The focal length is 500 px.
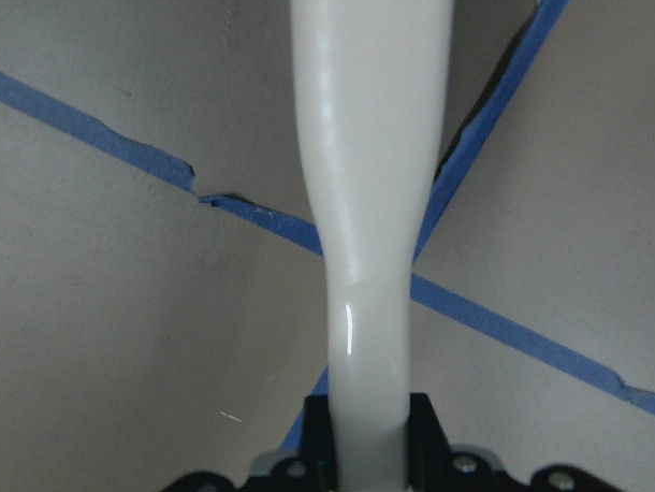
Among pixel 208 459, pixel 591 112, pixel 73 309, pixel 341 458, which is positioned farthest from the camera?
pixel 208 459

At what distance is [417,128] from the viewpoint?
111 millimetres

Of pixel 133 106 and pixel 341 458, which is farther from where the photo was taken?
pixel 133 106

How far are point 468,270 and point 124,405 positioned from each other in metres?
0.158

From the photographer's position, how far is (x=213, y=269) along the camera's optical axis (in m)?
0.196

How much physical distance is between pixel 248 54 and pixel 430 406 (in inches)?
5.08

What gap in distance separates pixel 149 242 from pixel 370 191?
4.46 inches

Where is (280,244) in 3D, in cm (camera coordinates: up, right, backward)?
(0.1, -1.8, -19.2)

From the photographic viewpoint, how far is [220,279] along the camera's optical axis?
19.7 cm

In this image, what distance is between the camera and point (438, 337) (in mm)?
202

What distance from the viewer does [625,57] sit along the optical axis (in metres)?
0.164

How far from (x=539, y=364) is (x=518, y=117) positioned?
0.332 feet

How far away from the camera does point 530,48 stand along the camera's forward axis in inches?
6.47

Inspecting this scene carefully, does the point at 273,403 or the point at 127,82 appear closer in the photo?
the point at 127,82

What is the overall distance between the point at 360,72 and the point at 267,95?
0.244ft

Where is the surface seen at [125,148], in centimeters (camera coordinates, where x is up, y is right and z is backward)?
(3.6, -7.4, -18.2)

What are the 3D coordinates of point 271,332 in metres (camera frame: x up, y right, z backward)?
(-0.035, -0.023, -0.204)

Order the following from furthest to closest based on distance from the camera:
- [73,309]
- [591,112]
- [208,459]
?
1. [208,459]
2. [73,309]
3. [591,112]

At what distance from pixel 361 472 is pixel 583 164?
0.425 feet

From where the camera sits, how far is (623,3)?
0.159 m

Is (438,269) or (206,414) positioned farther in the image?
(206,414)

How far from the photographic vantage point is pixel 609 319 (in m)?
0.196

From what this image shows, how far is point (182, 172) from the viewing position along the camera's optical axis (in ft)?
0.603
